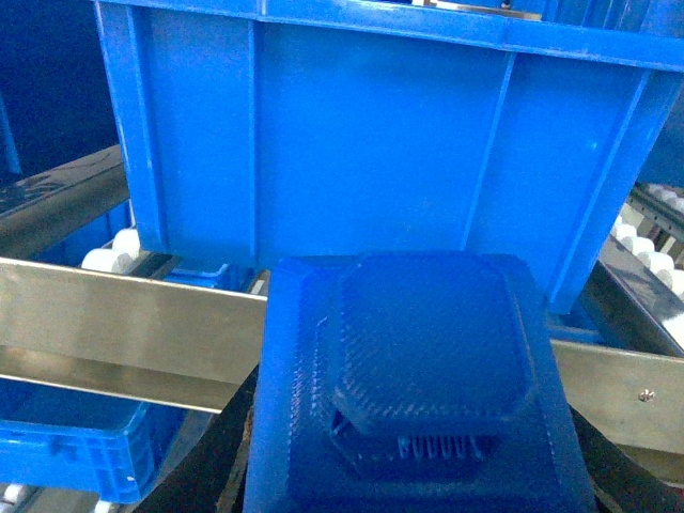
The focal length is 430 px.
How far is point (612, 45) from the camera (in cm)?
20.2
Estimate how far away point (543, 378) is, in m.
0.064
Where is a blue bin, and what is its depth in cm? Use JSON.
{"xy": [316, 127], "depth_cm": 24.2}
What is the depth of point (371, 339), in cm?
6.4
